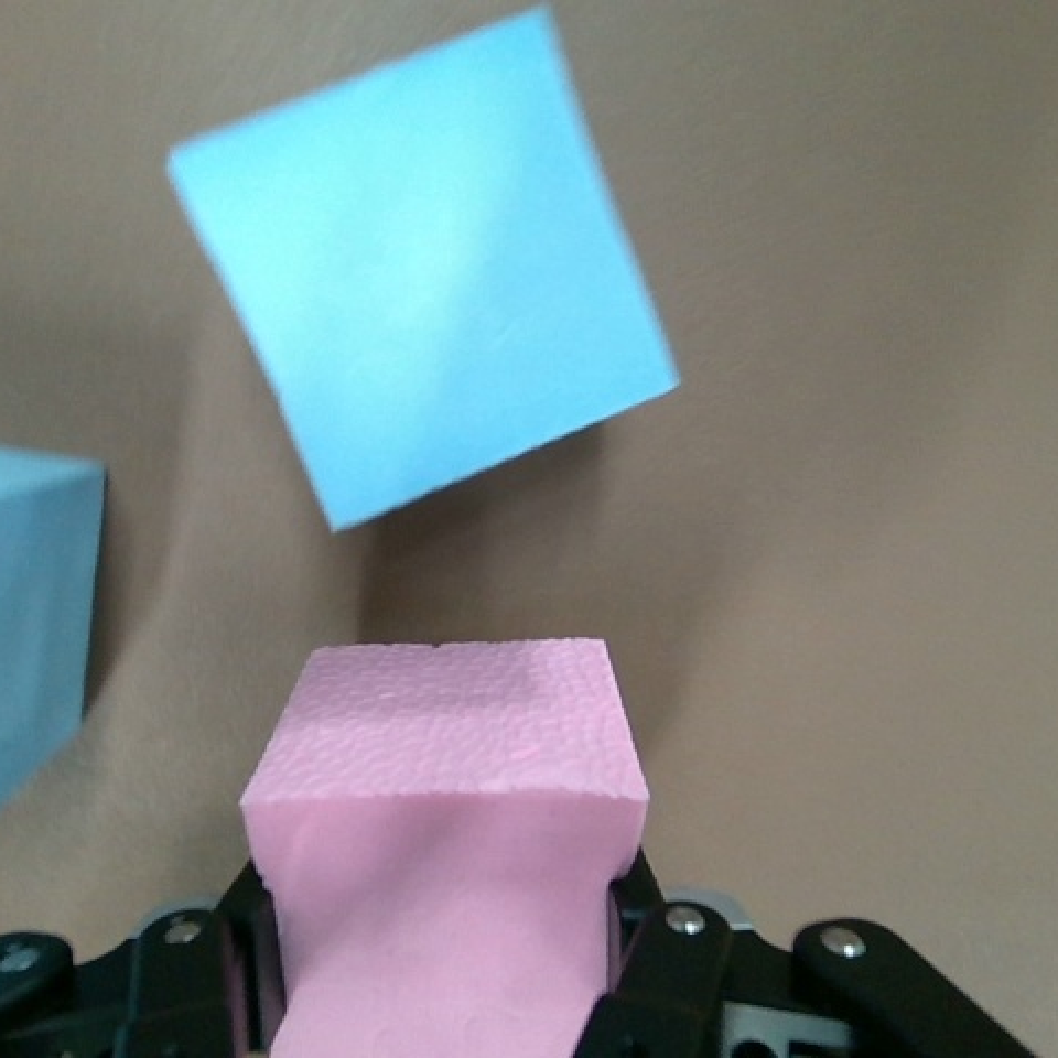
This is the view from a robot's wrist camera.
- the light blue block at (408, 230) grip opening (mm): 59
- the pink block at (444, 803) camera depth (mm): 126
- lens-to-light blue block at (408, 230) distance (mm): 128
